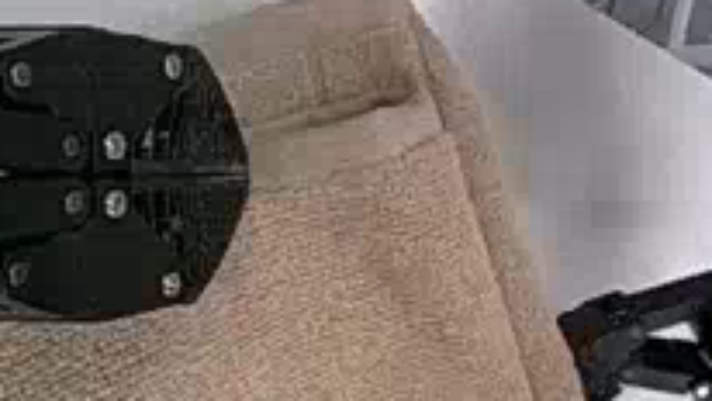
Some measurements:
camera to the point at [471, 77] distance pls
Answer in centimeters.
28.6
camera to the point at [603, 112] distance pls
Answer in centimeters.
32.1
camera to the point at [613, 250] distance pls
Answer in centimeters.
33.0
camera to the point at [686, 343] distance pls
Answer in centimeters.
26.0
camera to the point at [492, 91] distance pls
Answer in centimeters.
29.1
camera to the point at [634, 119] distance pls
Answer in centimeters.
33.0
